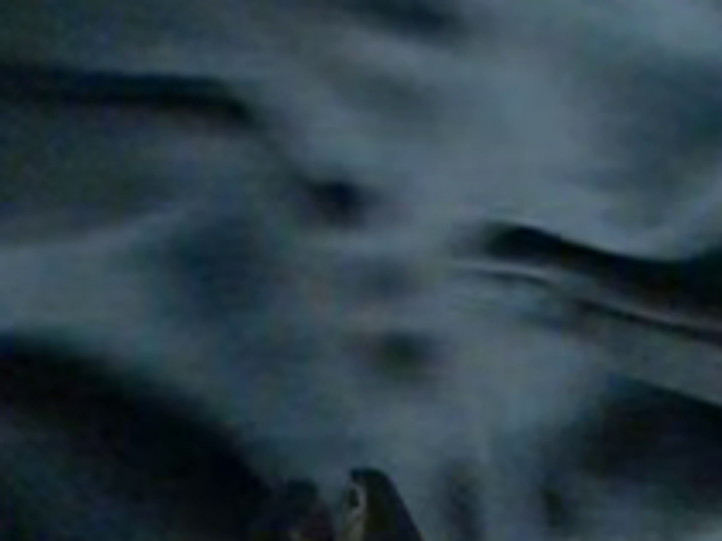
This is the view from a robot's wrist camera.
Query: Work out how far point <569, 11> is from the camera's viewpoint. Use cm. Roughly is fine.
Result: About 15 centimetres
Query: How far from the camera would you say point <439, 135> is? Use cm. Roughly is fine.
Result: About 16 centimetres
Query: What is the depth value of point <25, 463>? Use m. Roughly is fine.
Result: About 0.17 metres
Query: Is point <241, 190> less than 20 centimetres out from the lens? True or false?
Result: True
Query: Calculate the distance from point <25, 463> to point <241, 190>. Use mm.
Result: About 53 millimetres
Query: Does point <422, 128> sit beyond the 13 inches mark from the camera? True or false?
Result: False
